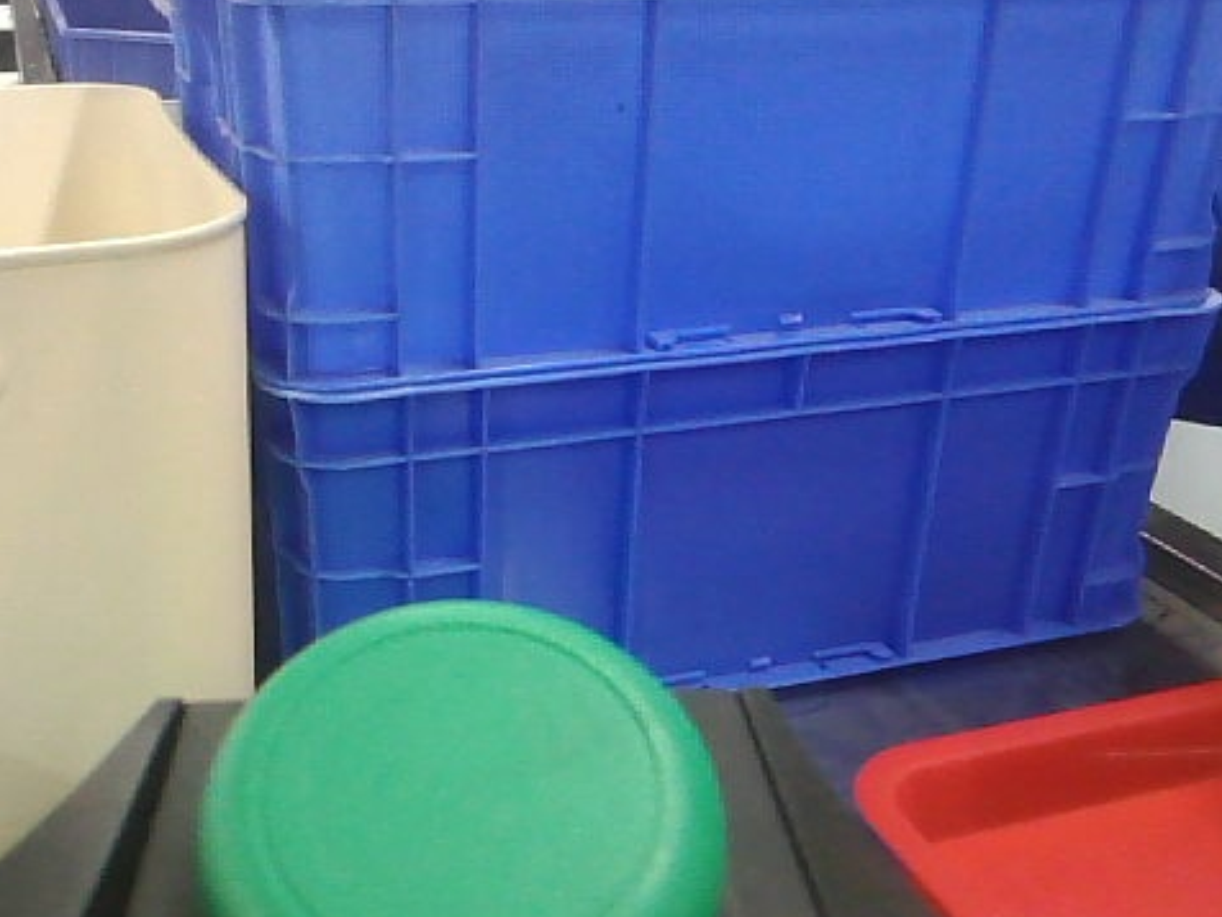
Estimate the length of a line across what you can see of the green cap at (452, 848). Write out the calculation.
Real size ≈ 3.5 cm
Edges: (201, 848), (722, 848)
Apparent size = 722 - 201 = 521 px
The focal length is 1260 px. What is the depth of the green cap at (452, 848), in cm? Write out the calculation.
Depth = focal length · real size / apparent size = 1260 · 3.5 / 521 = 8.5 cm
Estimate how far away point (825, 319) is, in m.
0.506
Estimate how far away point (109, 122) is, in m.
0.669
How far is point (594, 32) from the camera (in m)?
0.432
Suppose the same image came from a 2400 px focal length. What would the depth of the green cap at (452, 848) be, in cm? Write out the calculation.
Depth = focal length · real size / apparent size = 2400 · 3.5 / 521 = 16.1 cm
